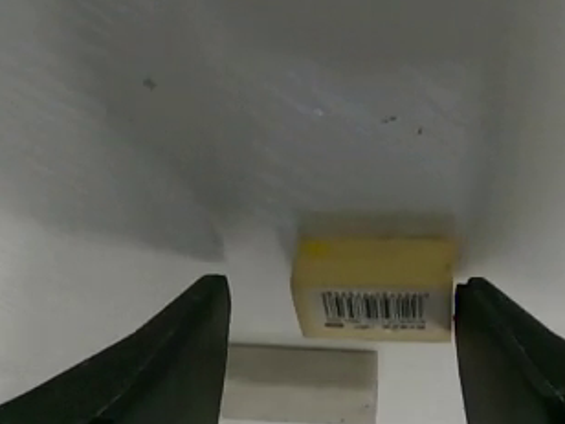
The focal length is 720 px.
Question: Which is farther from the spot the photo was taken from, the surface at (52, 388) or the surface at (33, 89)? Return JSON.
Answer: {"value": "surface at (33, 89)"}

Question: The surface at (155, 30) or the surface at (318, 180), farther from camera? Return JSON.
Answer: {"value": "surface at (318, 180)"}

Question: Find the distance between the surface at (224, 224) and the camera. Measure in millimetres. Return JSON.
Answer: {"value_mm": 153}

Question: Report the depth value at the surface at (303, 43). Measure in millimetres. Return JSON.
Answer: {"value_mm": 115}

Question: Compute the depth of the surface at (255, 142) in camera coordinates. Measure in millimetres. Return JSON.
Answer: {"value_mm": 133}

